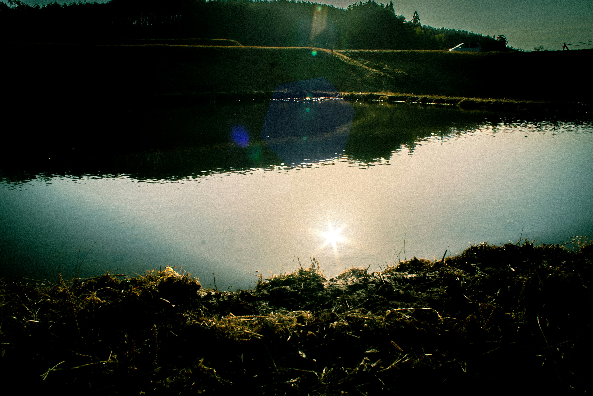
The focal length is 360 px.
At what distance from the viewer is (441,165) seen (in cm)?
1064

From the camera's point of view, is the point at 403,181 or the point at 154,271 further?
the point at 403,181

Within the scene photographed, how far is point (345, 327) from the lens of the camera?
2.77 metres

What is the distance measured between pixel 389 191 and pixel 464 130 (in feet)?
37.4

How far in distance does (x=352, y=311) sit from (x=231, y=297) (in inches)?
46.1

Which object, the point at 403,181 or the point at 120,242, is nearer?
the point at 120,242

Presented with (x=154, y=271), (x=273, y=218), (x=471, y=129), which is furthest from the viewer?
(x=471, y=129)

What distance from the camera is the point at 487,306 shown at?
292 cm

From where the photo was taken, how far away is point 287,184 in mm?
8680

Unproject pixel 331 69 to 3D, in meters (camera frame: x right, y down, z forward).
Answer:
(4.60, -16.68, 47.09)

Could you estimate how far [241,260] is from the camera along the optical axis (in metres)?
5.02

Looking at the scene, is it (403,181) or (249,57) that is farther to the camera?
(249,57)

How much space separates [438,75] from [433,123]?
1337 inches

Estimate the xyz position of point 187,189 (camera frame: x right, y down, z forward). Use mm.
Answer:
(-2511, -201, 8367)

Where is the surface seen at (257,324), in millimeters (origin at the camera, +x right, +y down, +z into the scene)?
(-298, 964, 2773)

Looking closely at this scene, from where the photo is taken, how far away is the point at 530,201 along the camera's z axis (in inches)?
287

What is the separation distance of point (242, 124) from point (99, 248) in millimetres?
14783

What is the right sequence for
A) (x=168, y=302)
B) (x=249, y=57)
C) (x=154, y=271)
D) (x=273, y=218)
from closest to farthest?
1. (x=168, y=302)
2. (x=154, y=271)
3. (x=273, y=218)
4. (x=249, y=57)

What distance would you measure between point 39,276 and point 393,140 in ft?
42.3

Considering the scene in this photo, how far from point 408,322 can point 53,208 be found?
283 inches

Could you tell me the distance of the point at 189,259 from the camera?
5.04 m

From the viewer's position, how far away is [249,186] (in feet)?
28.1

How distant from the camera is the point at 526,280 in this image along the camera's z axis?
10.4 ft
